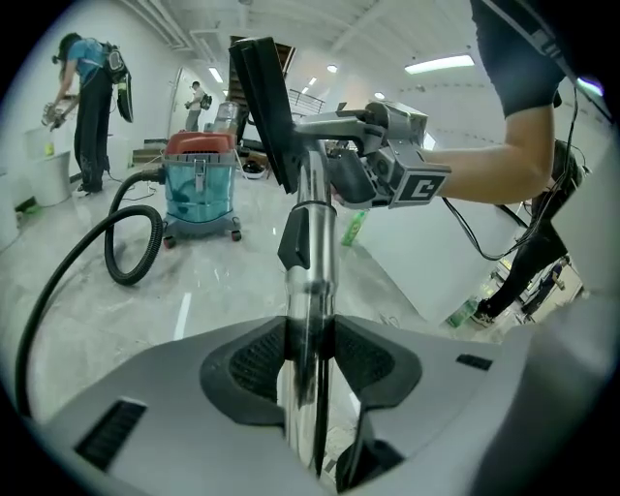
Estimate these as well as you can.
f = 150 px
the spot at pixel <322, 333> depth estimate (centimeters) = 10.0
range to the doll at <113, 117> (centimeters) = no doll in view
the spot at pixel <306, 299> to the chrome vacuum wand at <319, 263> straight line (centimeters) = 2.9
